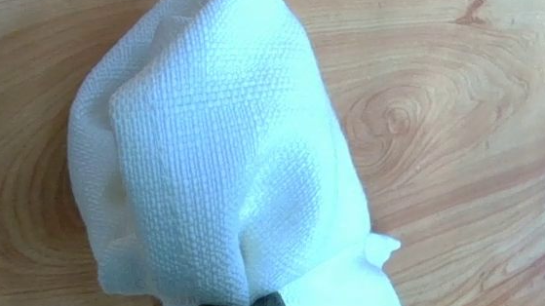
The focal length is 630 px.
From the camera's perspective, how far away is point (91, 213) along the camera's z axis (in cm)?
13.2

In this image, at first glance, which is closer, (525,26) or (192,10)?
(192,10)

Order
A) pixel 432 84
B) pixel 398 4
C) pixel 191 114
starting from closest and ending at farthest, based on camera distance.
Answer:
pixel 191 114 < pixel 398 4 < pixel 432 84

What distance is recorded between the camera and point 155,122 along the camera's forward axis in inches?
4.82

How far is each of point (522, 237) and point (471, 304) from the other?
0.06 metres

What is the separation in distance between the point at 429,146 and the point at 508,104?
69 millimetres

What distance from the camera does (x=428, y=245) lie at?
265 millimetres

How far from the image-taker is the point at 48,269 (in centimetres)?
14.1

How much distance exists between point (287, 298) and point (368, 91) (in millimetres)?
104

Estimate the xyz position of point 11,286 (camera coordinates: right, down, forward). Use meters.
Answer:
(-0.058, 0.029, 0.135)

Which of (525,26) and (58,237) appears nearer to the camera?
(58,237)

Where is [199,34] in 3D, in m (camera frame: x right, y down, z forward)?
(-0.015, -0.023, 0.128)

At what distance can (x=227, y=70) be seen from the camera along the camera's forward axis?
0.426 feet

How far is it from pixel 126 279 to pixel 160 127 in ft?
0.12

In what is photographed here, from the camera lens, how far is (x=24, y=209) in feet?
0.44

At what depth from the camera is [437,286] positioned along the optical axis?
0.28 meters

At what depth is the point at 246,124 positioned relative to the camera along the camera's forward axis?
12.9 cm

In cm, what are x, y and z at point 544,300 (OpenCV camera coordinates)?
(16.4, 8.9, 37.8)

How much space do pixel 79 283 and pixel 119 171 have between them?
0.04 meters

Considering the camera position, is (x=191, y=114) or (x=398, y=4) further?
(x=398, y=4)

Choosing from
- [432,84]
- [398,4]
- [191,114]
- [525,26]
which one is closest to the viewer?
[191,114]

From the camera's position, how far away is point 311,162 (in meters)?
0.14
